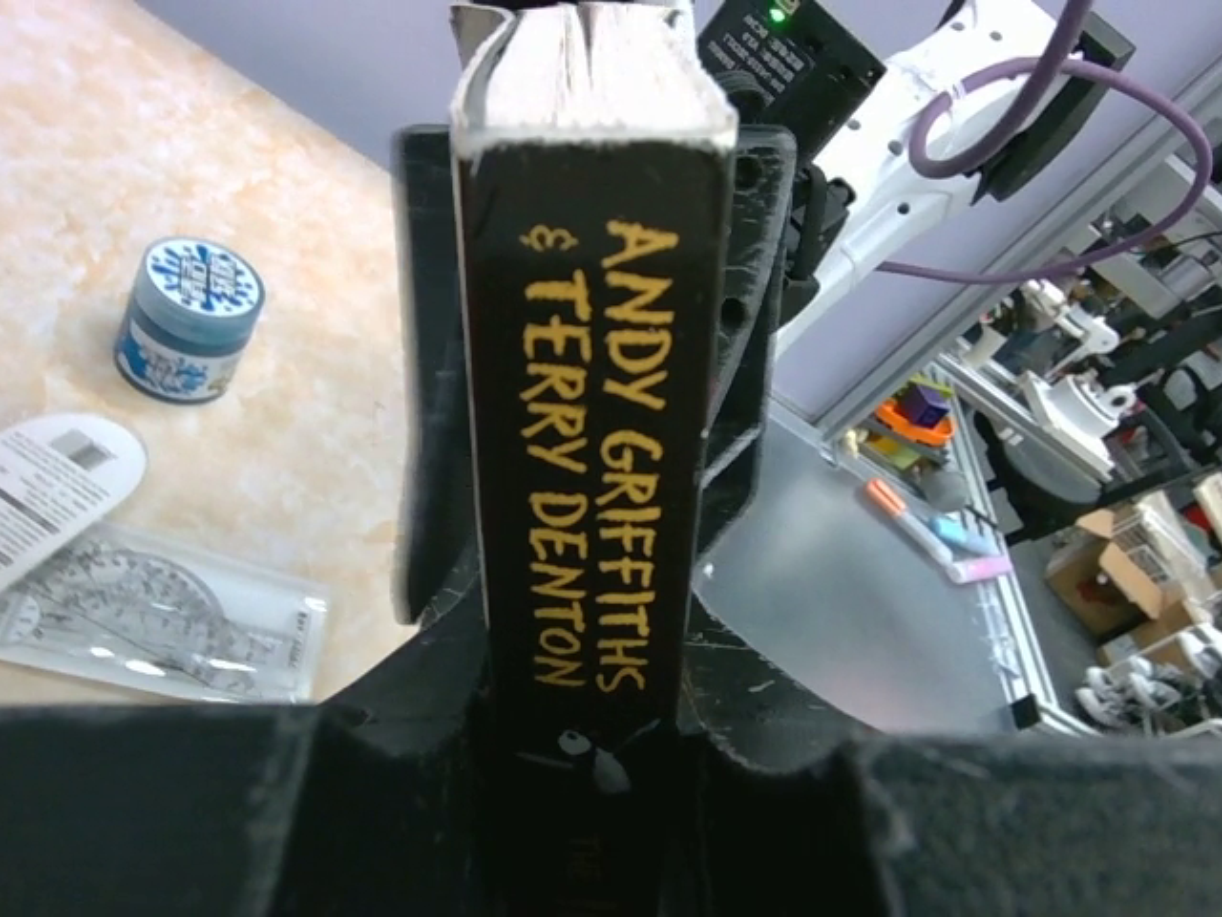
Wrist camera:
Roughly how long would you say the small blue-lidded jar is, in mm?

about 91 millimetres

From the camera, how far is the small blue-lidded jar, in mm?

about 441 millimetres

